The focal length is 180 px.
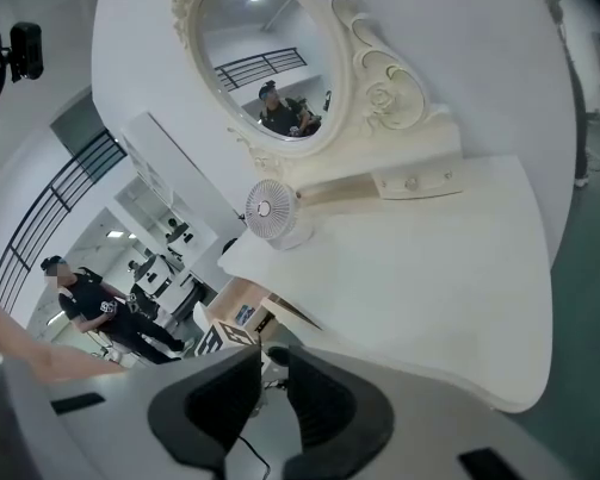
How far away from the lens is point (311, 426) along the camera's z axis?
6.6 centimetres

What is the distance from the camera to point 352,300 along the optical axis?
0.840 ft

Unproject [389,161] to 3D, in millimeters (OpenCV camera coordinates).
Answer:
(170, -150, 322)

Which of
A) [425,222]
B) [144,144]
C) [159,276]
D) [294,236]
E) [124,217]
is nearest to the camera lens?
[425,222]

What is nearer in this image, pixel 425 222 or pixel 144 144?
pixel 425 222

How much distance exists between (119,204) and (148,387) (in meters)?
4.16

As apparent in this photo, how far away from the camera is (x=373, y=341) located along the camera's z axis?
191mm

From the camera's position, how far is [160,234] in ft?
9.78

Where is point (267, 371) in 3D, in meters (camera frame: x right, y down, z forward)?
(-0.040, 0.177, 0.204)

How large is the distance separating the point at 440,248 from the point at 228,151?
97.9 centimetres

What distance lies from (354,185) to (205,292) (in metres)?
2.86

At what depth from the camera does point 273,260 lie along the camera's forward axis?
1.606 ft

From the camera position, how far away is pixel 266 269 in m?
0.48

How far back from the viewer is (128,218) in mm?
2533

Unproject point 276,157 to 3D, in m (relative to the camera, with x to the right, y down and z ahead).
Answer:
(-0.086, -0.316, 0.664)

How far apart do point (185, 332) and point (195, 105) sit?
265.9 cm

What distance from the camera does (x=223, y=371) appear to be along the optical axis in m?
0.06

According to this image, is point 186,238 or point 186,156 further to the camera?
point 186,238

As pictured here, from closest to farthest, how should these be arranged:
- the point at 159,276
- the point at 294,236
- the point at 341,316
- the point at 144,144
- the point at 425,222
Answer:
the point at 341,316
the point at 425,222
the point at 294,236
the point at 144,144
the point at 159,276

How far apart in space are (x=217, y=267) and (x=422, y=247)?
140.0 cm

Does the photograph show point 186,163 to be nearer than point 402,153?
No

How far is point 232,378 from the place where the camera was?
6.6cm

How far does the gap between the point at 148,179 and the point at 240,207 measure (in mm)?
1142
